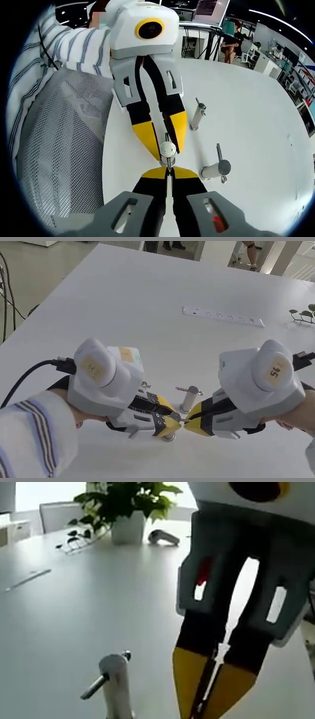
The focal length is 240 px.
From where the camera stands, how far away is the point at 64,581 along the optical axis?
1.599 ft

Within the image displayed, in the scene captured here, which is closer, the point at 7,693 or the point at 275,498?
the point at 275,498

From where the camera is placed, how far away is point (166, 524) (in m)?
1.616

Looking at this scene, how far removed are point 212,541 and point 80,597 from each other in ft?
1.074

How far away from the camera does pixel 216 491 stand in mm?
103

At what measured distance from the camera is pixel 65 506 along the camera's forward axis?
5.446 ft

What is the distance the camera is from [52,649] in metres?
0.270

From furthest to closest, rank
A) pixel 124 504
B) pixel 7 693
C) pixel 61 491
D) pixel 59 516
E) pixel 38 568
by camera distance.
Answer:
1. pixel 61 491
2. pixel 59 516
3. pixel 124 504
4. pixel 38 568
5. pixel 7 693

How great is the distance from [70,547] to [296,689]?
0.813m

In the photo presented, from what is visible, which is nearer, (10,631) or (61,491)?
(10,631)

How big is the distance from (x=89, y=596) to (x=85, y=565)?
0.742 feet

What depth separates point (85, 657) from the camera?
0.849 ft

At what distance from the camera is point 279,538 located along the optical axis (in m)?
0.119

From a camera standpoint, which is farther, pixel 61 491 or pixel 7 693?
pixel 61 491

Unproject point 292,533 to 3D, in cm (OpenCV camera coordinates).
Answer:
(7.4, -4.0, 11.5)

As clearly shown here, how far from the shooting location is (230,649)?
0.121 metres

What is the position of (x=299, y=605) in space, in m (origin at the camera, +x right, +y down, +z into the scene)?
(0.076, 0.001, 0.112)

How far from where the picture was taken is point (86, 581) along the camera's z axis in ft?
1.611

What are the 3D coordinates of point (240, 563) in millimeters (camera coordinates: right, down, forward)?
(49, -23, 137)

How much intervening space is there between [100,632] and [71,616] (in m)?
0.069

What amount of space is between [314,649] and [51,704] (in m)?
1.685

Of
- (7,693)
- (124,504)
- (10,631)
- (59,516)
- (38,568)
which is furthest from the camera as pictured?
(59,516)
